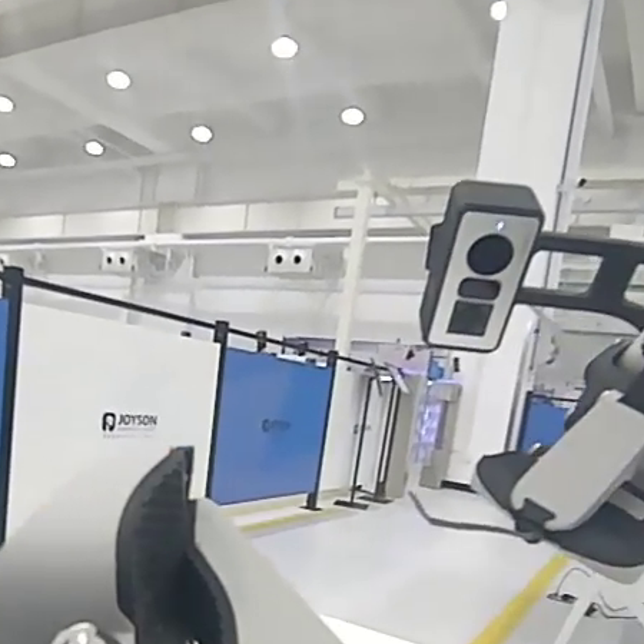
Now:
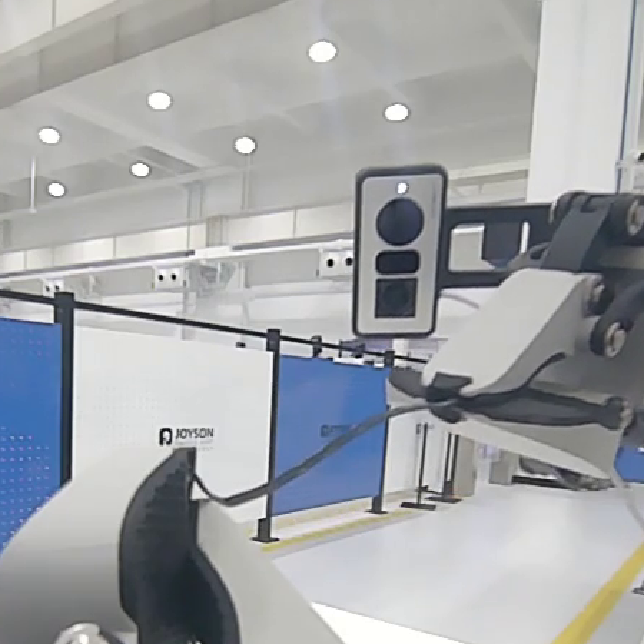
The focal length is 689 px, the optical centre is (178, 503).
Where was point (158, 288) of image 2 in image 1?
[105, 270]
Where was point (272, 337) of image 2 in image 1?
[220, 328]
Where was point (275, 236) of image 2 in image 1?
[226, 228]
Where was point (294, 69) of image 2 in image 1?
[255, 62]
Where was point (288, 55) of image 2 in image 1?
[250, 47]
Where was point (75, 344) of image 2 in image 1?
[21, 320]
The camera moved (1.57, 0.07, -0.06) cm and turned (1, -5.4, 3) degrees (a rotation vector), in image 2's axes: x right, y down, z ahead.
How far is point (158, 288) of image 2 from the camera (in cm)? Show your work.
Same point in image 1: (105, 270)
Lens distortion: small
With the camera's turn undone = (105, 270) rotated by (-1, 5.4, -3) degrees = (159, 287)
Shift in x = 159 − 158 = 1 px, too small to triangulate
Depth ≈ 548.8 cm
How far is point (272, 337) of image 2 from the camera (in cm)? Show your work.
Same point in image 1: (220, 328)
Lens distortion: small
With the camera's turn undone = (220, 328) rotated by (-1, 5.4, -3) degrees = (276, 335)
Shift in x = 276 − 272 = 4 px, too small to triangulate
Depth ≈ 340.5 cm
